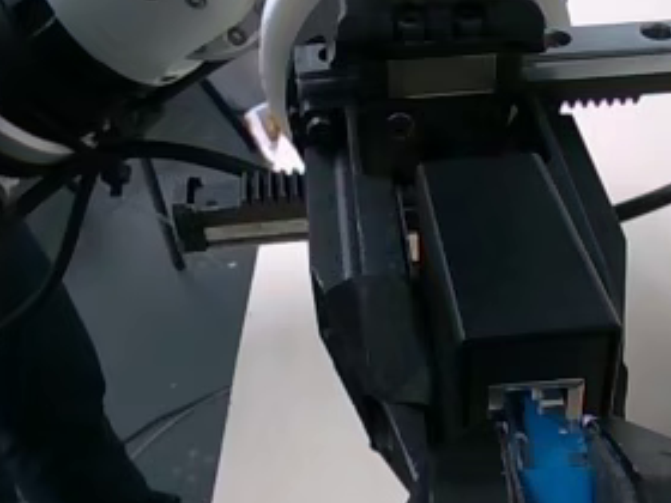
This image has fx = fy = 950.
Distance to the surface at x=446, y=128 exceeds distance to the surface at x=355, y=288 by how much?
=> 2.6cm
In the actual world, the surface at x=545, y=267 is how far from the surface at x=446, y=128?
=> 4.6cm
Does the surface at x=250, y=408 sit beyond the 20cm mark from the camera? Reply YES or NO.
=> YES
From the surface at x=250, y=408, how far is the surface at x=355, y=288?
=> 20.4cm
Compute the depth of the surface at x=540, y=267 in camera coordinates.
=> 12.3cm
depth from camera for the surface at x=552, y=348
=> 11.5cm
